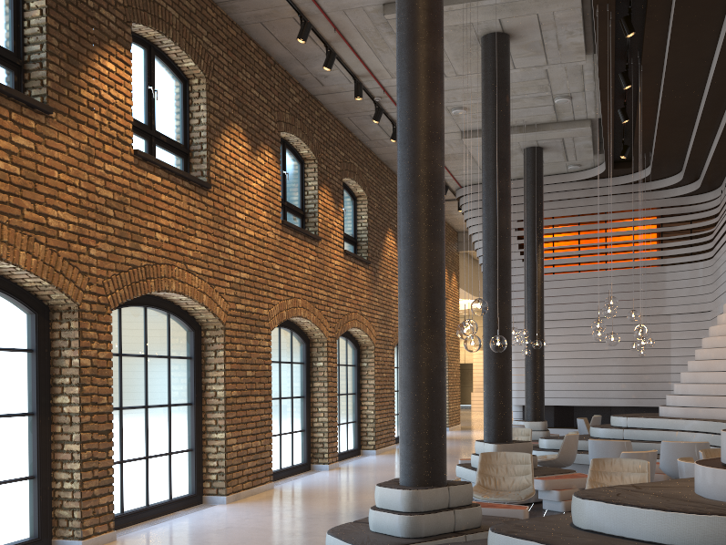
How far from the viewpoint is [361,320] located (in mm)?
15481

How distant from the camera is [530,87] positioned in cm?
1324

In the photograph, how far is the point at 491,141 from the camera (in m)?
10.7

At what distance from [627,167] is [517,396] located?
18.6 ft

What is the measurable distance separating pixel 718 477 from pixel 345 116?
1143cm

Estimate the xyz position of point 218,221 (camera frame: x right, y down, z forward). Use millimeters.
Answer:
(-1773, -616, 10037)

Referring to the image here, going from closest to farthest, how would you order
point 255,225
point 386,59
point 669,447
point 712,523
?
point 712,523, point 669,447, point 255,225, point 386,59

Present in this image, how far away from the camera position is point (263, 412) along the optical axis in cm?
1094

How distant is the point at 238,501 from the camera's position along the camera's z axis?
9.91 meters

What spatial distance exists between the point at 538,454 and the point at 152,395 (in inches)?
260

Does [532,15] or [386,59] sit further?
[386,59]

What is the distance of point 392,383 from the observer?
57.3 ft

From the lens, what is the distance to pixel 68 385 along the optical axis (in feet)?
23.8

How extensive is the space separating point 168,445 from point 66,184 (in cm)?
341

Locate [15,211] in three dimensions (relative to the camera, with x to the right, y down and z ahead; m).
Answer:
(-2.81, -0.48, 6.63)

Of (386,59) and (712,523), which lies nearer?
(712,523)

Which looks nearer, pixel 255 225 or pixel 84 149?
pixel 84 149

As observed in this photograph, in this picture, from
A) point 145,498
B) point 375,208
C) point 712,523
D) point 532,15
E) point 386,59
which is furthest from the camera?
point 375,208

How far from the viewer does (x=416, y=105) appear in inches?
252

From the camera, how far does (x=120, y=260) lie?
7989 millimetres

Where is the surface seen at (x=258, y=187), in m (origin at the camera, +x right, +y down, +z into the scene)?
(-1.43, -1.14, 11.25)

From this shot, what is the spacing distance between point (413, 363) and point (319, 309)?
23.8 feet

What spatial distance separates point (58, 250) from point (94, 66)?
1863 mm
